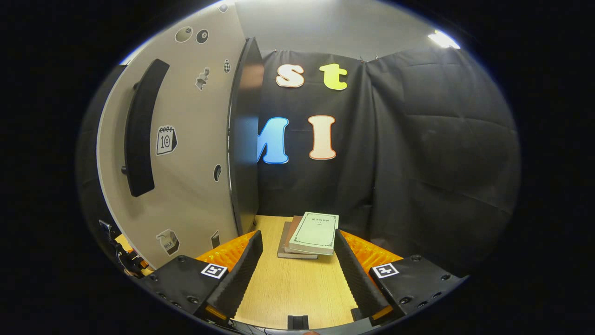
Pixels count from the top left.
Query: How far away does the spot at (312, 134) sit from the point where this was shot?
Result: 33.4 inches from the camera.
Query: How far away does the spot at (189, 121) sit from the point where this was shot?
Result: 7.6 inches from the camera.
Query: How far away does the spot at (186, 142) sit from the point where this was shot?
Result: 7.8 inches from the camera.
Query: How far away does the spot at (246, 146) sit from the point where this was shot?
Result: 19.0 inches from the camera.
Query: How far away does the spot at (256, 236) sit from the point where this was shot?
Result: 5.1 inches from the camera.
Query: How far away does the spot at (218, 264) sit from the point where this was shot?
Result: 2.8 inches from the camera.
